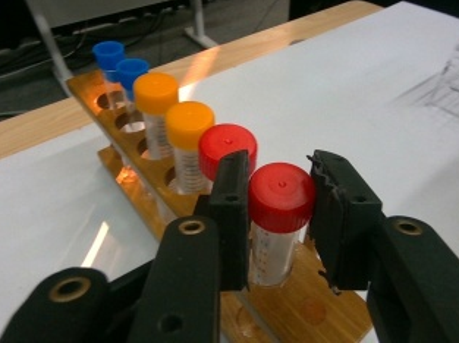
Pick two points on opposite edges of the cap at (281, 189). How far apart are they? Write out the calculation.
Actual size ≈ 2.0 cm
Opposite edges: (281, 163), (281, 232)
Size in pixels = 232 − 163 = 69 px
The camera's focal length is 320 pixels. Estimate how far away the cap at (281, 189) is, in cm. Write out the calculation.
Distance = focal length × actual size ÷ size in pixels = 320 × 2.0 ÷ 69 = 9.3 cm
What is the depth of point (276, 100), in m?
0.362
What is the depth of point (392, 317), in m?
0.066
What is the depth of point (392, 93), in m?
0.377
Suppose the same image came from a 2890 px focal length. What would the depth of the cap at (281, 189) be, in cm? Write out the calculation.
Distance = focal length × actual size ÷ size in pixels = 2890 × 2.0 ÷ 69 = 83.8 cm
